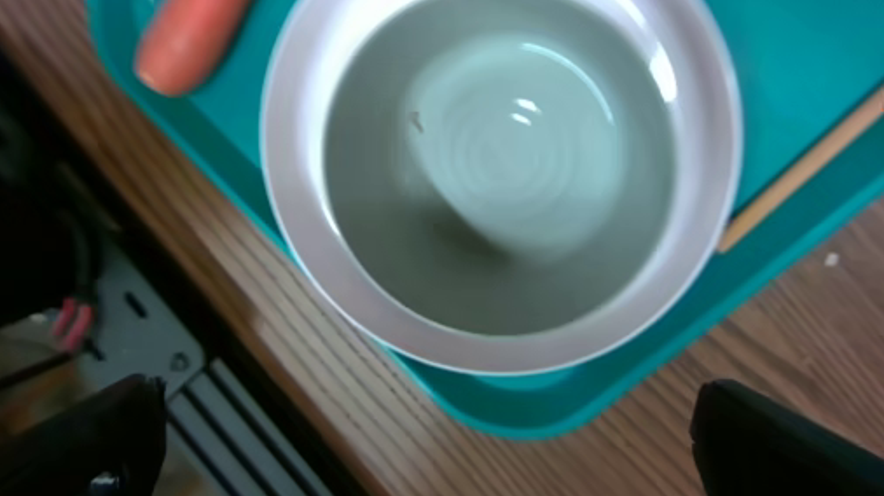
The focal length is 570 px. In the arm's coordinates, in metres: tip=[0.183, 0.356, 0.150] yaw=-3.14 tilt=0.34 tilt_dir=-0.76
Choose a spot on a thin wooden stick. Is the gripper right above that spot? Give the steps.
Thin wooden stick: pixel (853, 116)
Going straight down, the gripper lands at: (519, 216)
Gap right in the image ~ 0.116 m
Gap up in the image ~ 0.045 m
Image right, in the arm's axes = (cos(yaw), sin(yaw)) = (cos(-3.14), sin(-3.14)) = (-1.000, -0.002)
Image up, in the arm's axes = (-sin(yaw), cos(yaw)) = (0.002, -1.000)
Move = gap right * image right + gap up * image up = 0.116 * (-1.000, -0.002) + 0.045 * (0.002, -1.000) = (-0.116, -0.045) m
Target = tip + move = (0.183, 0.356) + (-0.116, -0.045) = (0.067, 0.311) m
Distance to move = sqrt((-0.116)**2 + (-0.045)**2) = 0.124 m
Lined up (within 0.02 m)? 0.124 >= 0.02, so no
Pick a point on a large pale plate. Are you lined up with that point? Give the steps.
Large pale plate: pixel (303, 266)
Going straight down, the gripper lands at: (519, 216)
Gap right in the image ~ -0.091 m
Gap up in the image ~ -0.025 m
Image right, in the arm's axes = (cos(yaw), sin(yaw)) = (cos(-3.14), sin(-3.14)) = (-1.000, -0.002)
Image up, in the arm's axes = (-sin(yaw), cos(yaw)) = (0.002, -1.000)
Move = gap right * image right + gap up * image up = -0.091 * (-1.000, -0.002) + (-0.025) * (0.002, -1.000) = (0.091, 0.025) m
Target = tip + move = (0.183, 0.356) + (0.091, 0.025) = (0.274, 0.381) m
Distance to move = sqrt(0.091**2 + 0.025**2) = 0.094 m
Lined up (within 0.02 m)? 0.094 >= 0.02, so no
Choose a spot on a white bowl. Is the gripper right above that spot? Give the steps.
White bowl: pixel (505, 151)
Going straight down, the gripper lands at: (519, 216)
Gap right in the image ~ -0.007 m
Gap up in the image ~ 0.027 m
Image right, in the arm's axes = (cos(yaw), sin(yaw)) = (cos(-3.14), sin(-3.14)) = (-1.000, -0.002)
Image up, in the arm's axes = (-sin(yaw), cos(yaw)) = (0.002, -1.000)
Move = gap right * image right + gap up * image up = -0.007 * (-1.000, -0.002) + 0.027 * (0.002, -1.000) = (0.007, -0.027) m
Target = tip + move = (0.183, 0.356) + (0.007, -0.027) = (0.190, 0.329) m
Distance to move = sqrt(0.007**2 + (-0.027)**2) = 0.028 m
Lined up (within 0.02 m)? 0.028 >= 0.02, so no
